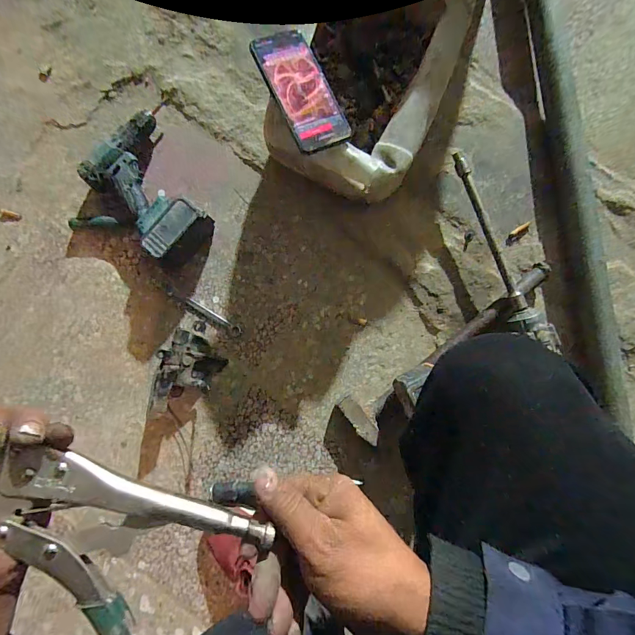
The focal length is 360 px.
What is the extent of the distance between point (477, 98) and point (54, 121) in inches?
29.70

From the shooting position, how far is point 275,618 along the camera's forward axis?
236 mm

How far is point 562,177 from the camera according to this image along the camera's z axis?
1.938 ft

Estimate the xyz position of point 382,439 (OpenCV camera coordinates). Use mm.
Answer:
(105, 199, 587)

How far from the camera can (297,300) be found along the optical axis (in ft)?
2.108

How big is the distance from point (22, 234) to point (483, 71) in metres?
0.879

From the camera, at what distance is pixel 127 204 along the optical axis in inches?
24.43

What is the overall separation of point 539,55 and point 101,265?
0.853m

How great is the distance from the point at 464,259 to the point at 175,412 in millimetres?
578

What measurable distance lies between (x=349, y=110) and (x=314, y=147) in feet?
0.673

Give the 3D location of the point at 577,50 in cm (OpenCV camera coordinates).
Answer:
(47.3, -48.6, 65.7)

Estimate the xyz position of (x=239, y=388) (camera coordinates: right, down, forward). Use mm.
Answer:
(-138, 127, 643)

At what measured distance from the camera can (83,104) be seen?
0.651 metres

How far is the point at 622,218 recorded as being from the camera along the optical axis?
0.616 metres

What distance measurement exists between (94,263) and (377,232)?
0.511 metres

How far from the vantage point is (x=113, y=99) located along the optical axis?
65.5 cm

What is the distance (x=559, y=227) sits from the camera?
1.972 feet

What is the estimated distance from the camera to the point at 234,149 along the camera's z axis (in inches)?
25.54
